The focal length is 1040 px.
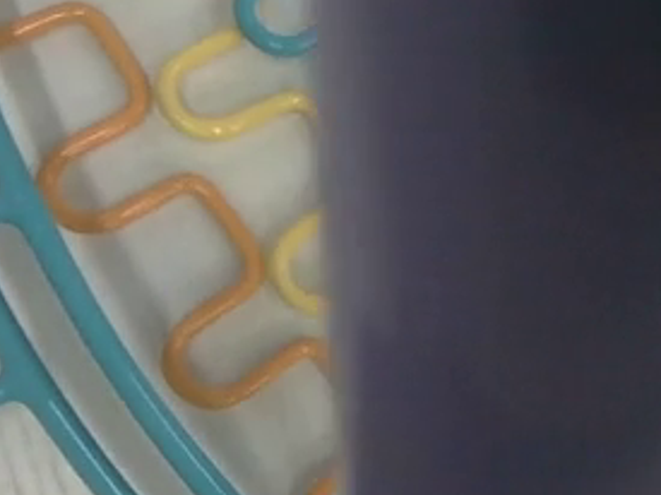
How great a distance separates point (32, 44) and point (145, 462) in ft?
0.319

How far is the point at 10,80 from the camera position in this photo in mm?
250

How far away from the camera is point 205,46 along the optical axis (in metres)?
0.253

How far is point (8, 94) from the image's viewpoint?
25.0cm

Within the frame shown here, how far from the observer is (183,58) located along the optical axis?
0.827 ft

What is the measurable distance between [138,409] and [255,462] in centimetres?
3.6

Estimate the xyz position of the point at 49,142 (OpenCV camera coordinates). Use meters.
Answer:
(-0.061, -0.023, 0.249)

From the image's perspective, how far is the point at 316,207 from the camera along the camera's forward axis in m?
0.252

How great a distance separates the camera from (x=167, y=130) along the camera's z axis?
0.251m

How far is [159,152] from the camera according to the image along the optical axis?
250 millimetres

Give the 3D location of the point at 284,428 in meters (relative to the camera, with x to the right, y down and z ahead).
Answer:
(-0.009, 0.041, 0.243)

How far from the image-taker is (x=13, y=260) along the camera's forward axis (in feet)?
0.799

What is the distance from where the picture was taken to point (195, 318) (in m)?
0.244

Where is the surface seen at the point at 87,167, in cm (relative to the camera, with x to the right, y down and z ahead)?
(-5.2, -1.8, 24.8)
